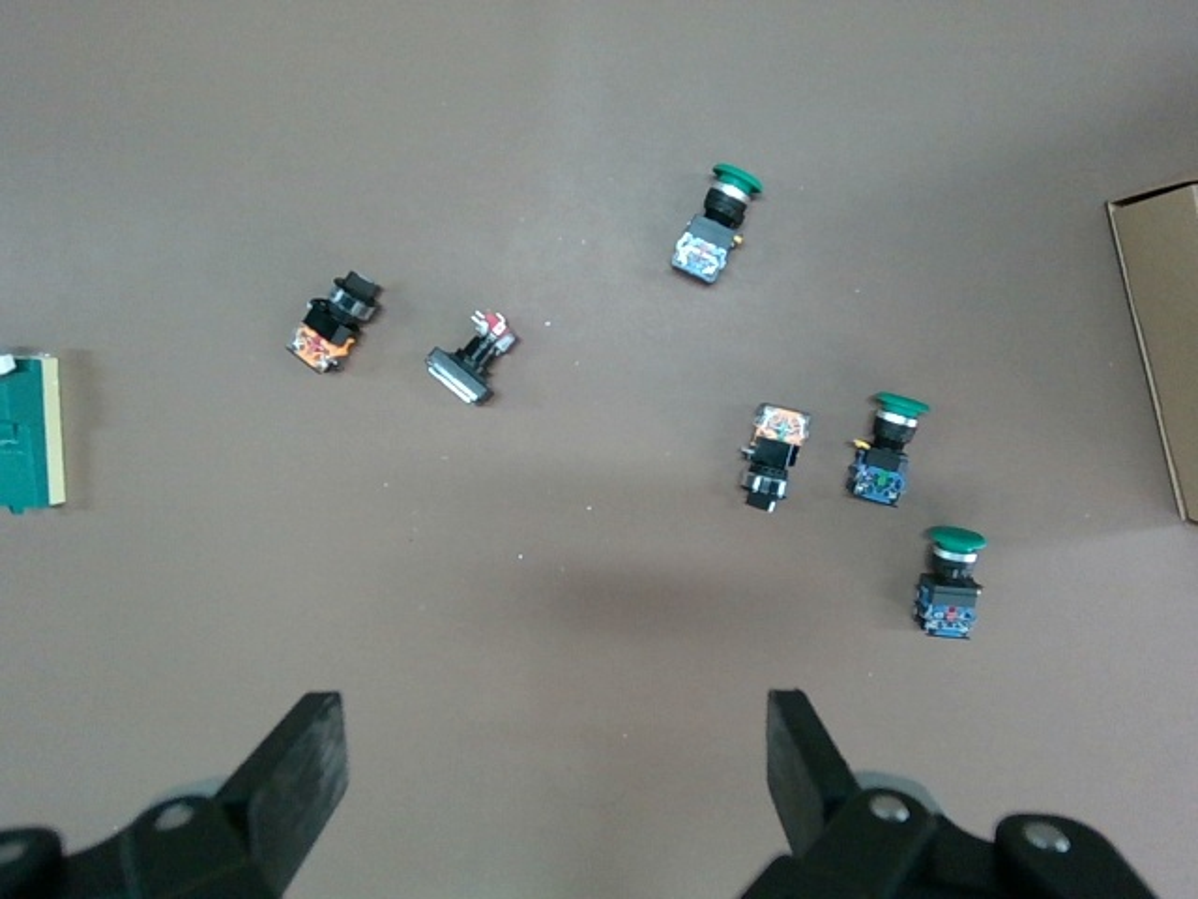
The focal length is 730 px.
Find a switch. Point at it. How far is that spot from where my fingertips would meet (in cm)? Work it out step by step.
Where the fingertips would meet: pixel (555, 716), depth ≈ 16.4 cm
Switch: pixel (32, 431), depth ≈ 56.2 cm
Forward = object depth - fingertip depth = 56.2 - 16.4 = 39.8 cm
Right of the fingertips ≈ -43.6 cm
Down from the fingertips ≈ -7.6 cm
Straight-line distance = sqrt(forward^2 + right^2 + down^2) = sqrt(39.8^2 + (-43.6)^2 + (-7.6)^2) = 59.5 cm
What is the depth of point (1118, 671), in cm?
55.3
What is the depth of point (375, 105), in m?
0.540
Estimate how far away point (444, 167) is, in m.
0.542
